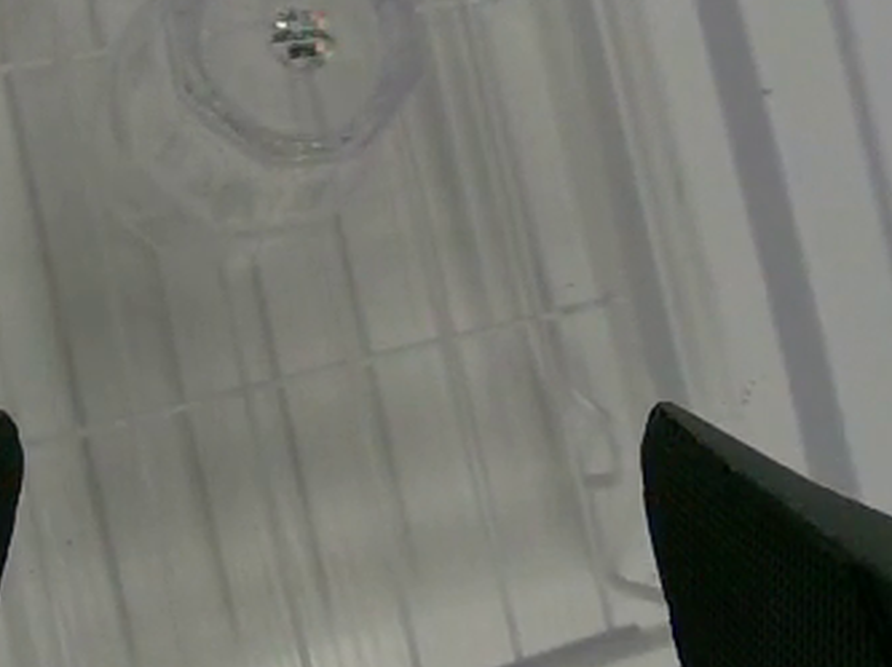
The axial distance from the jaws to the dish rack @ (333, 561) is 4.9cm.
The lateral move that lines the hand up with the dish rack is 0.2cm to the right.
